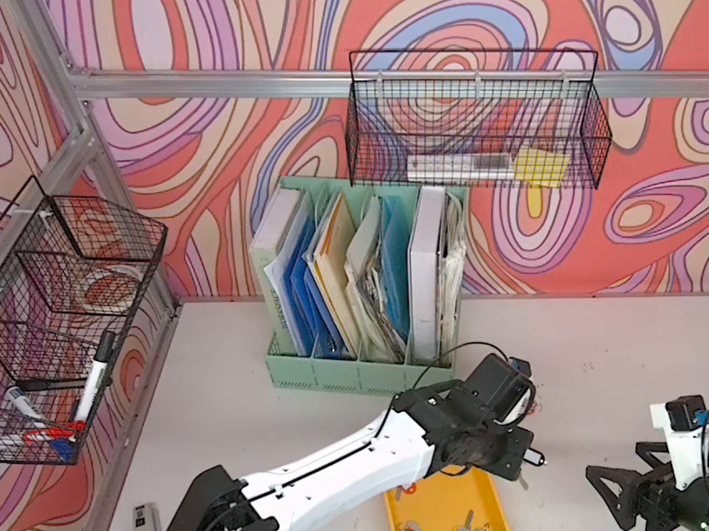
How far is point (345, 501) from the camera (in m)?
0.518
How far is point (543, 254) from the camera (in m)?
1.199
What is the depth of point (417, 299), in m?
1.000
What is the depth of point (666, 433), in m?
0.620
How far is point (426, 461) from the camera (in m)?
0.579
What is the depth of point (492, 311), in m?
1.228
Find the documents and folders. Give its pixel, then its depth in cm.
(349, 277), 94.4 cm
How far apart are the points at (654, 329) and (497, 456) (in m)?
0.612
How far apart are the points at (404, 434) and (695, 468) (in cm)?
30.7
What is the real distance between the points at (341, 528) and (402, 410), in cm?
41.6
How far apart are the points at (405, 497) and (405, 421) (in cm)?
40.0
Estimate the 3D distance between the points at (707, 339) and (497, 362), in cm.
70.5
